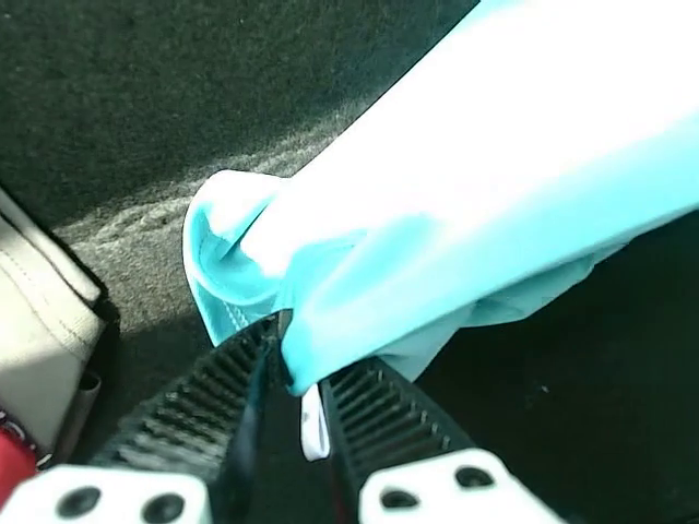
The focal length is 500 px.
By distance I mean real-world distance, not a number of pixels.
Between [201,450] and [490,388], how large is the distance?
16.4 cm

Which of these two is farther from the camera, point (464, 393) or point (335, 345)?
point (464, 393)

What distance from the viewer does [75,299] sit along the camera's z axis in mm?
195

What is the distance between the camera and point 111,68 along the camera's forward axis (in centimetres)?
17.8

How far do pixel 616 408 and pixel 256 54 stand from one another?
0.677ft

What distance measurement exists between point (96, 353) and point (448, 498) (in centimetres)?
18.0

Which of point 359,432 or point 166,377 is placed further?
point 166,377

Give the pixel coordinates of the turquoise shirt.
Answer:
[459, 209]

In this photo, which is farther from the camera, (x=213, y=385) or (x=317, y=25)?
(x=317, y=25)

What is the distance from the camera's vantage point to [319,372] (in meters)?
0.116

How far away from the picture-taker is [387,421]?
9.5 centimetres

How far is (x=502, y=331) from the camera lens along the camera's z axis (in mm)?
212

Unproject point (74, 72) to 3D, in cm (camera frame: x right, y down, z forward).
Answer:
(-9.4, -6.5, 17.9)

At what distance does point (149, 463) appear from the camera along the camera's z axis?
0.263ft

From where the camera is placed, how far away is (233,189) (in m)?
0.178

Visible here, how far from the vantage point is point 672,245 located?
0.653ft

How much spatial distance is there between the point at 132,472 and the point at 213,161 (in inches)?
5.17

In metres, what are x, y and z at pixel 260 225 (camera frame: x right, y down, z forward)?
(-0.027, -0.010, 0.176)
